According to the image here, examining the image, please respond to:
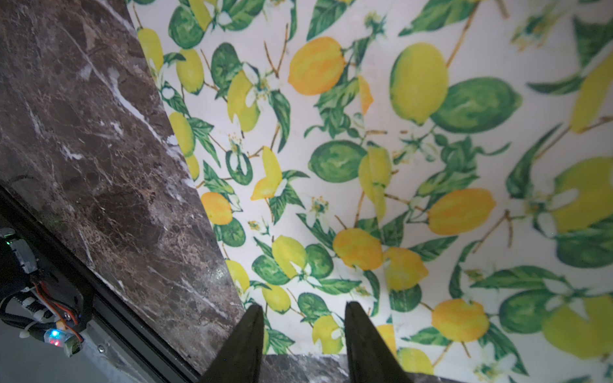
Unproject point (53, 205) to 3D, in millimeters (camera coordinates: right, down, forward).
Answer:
(-251, 12, 215)

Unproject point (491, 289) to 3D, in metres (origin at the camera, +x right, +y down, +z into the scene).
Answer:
(0.081, 0.040, 0.097)

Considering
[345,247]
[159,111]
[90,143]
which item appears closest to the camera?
[345,247]

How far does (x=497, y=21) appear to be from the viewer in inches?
2.77

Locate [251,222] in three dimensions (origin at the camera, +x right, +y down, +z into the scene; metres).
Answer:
(-0.033, 0.017, 0.131)

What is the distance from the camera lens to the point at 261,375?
0.172 m

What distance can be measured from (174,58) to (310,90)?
0.080m

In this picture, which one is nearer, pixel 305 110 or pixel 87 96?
pixel 305 110

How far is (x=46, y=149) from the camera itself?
7.70 inches

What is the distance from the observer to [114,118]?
15.7cm

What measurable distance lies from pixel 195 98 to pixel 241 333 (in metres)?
0.109

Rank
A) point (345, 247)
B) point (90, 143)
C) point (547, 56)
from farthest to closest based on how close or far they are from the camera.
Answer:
point (90, 143) > point (345, 247) > point (547, 56)

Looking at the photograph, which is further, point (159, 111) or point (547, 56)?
point (159, 111)

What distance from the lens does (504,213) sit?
0.282ft

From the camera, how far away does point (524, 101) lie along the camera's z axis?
7.4cm

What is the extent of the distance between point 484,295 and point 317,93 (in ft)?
0.367

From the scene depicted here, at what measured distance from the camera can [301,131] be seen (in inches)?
4.03

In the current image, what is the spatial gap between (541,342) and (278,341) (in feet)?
0.457

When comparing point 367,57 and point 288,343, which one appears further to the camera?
point 288,343

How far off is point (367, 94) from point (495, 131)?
4.7cm

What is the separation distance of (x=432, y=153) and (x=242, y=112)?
0.292 feet

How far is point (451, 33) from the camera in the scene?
0.075 meters

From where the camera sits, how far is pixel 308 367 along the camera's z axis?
15.3 centimetres
